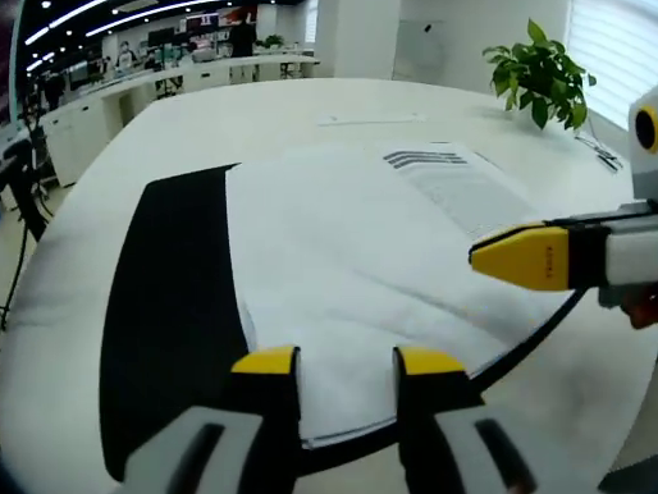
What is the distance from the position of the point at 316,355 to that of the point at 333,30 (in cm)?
291.3

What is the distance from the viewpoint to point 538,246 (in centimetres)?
9.0

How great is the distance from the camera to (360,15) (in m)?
1.937

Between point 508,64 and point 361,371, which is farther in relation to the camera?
point 508,64

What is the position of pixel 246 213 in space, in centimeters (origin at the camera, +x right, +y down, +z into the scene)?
(-7.5, -3.0, 23.4)

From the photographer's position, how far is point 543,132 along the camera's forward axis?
0.645 m

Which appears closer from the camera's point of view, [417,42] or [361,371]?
[361,371]

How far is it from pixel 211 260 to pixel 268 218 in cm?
6.2

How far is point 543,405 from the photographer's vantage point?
4.09 inches

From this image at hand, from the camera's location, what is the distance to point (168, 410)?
10.9 cm

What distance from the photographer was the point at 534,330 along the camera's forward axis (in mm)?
137

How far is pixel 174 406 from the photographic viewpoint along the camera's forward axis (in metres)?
0.111

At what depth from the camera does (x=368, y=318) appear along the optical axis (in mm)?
156

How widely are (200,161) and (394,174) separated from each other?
0.250 metres

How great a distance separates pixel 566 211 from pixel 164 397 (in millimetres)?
464

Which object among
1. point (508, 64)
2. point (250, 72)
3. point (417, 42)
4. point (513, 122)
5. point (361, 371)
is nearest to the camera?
point (361, 371)

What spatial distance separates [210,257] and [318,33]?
10.404 feet

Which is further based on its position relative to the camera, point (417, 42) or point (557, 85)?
point (417, 42)

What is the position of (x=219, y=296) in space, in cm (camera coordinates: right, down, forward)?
(-7.4, 3.4, 16.9)

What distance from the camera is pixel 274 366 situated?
92 millimetres

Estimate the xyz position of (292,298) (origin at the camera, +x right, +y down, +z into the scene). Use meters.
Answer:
(-0.023, 0.033, 0.168)

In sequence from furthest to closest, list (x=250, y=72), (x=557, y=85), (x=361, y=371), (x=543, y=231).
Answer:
(x=250, y=72), (x=557, y=85), (x=361, y=371), (x=543, y=231)

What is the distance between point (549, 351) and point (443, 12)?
11.730 ft
